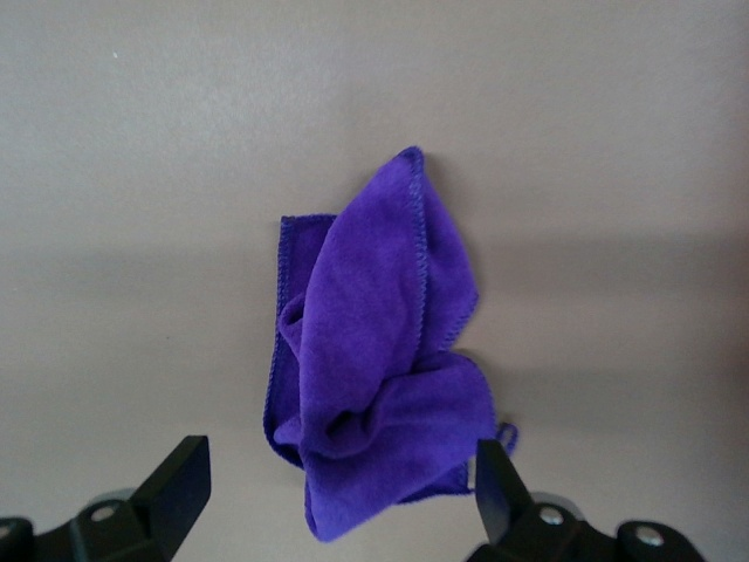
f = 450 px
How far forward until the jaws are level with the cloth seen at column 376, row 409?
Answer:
Roughly 50 millimeters ahead of the tips.
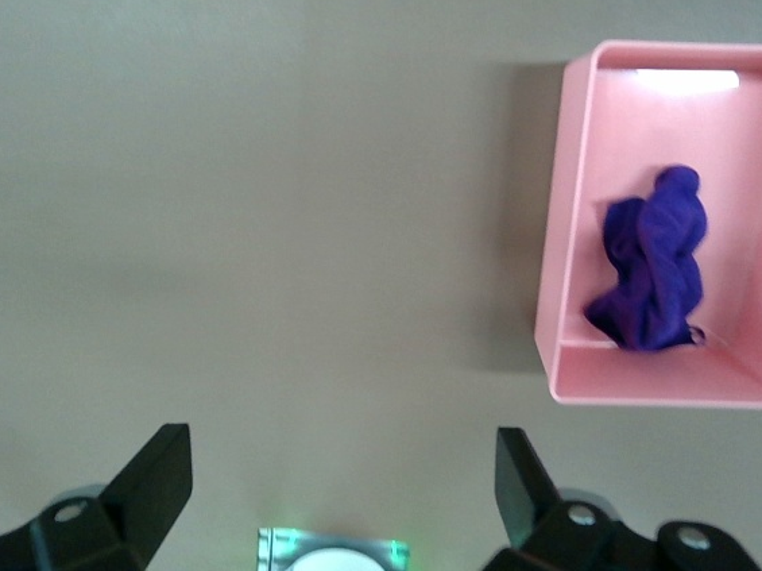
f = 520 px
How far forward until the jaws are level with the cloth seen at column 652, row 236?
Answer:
Roughly 331 millimeters ahead of the tips.
